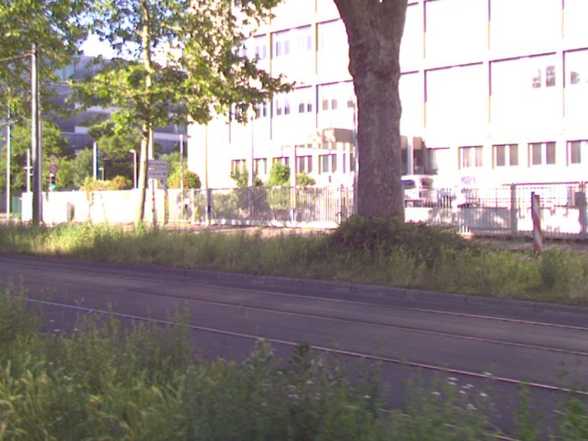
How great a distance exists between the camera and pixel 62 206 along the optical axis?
4941 cm

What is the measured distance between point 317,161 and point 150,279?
143 feet

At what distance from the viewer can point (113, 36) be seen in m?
25.1

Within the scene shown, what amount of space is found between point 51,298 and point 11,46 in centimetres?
1831

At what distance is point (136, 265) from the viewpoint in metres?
16.1

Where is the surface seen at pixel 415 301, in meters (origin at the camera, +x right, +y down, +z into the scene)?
(1.78, 1.15, 11.40)

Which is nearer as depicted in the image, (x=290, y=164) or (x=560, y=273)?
(x=560, y=273)

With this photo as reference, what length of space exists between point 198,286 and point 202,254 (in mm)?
2039

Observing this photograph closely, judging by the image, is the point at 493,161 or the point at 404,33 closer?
the point at 404,33

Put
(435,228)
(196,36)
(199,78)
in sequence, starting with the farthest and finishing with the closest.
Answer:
1. (199,78)
2. (196,36)
3. (435,228)

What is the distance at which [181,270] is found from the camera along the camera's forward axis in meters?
15.1

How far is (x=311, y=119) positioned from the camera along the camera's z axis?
191ft

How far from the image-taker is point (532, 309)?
1022cm

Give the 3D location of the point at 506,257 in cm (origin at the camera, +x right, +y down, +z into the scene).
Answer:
(326, 54, 1193)

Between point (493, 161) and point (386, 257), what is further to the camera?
point (493, 161)

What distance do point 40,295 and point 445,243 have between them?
22.0 feet

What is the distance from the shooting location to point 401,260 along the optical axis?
1268 centimetres

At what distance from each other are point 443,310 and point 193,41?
12.8m

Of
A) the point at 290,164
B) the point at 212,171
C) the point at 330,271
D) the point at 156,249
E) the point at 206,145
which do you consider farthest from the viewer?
the point at 212,171

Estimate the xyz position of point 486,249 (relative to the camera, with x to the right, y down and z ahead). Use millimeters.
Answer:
(3560, 518, 14390)

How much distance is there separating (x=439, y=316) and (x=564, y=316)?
155 cm

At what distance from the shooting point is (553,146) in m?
56.3

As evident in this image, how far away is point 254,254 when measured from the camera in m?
15.2
